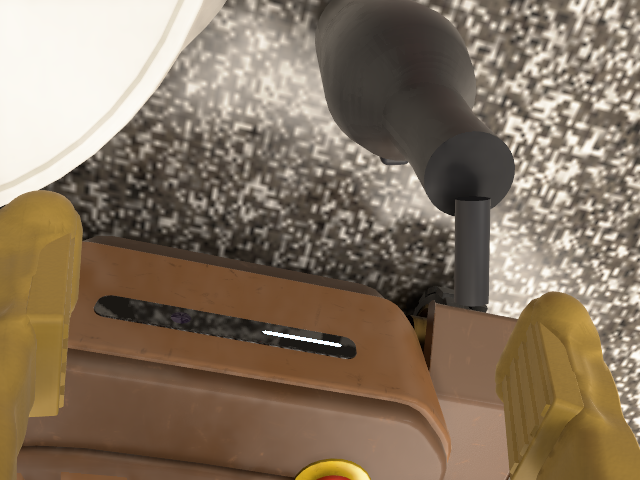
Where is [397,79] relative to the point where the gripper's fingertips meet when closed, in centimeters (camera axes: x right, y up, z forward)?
(3.3, 7.5, 8.6)

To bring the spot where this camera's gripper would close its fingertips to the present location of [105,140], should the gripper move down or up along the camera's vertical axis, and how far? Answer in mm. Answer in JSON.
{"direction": "up", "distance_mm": 47}

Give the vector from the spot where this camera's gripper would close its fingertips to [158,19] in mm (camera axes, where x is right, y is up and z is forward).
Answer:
(-47, 82, 45)

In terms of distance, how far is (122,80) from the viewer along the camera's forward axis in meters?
0.19

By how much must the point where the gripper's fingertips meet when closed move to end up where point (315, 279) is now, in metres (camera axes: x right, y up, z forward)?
(0.000, -0.018, 0.308)

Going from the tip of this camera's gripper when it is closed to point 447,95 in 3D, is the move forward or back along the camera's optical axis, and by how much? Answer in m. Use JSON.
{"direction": "forward", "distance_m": 0.059}

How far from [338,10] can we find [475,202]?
8.45 inches

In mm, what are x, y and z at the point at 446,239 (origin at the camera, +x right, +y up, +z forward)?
(108, 0, 490)

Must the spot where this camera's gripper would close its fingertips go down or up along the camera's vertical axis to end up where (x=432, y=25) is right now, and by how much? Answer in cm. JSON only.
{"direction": "up", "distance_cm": 10.3}

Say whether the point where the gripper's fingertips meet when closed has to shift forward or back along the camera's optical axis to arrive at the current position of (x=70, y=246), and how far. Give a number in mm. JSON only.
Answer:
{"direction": "back", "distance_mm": 23}

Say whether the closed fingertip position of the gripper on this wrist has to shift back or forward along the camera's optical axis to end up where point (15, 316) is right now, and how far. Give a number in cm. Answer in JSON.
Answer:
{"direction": "back", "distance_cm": 4.7}

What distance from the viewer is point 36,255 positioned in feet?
0.34

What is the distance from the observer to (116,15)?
0.18 meters

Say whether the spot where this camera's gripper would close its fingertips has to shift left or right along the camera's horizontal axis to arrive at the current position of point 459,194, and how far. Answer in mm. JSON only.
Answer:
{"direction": "right", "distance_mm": 44}

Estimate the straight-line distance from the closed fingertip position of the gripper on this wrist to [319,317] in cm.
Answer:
24.9

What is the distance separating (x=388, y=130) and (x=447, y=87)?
26 millimetres

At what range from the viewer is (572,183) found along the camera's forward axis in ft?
1.54

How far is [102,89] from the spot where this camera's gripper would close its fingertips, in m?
0.11

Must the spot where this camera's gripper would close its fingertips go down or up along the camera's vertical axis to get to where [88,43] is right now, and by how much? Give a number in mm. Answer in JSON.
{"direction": "up", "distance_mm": 76}

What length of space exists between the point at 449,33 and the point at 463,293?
132mm
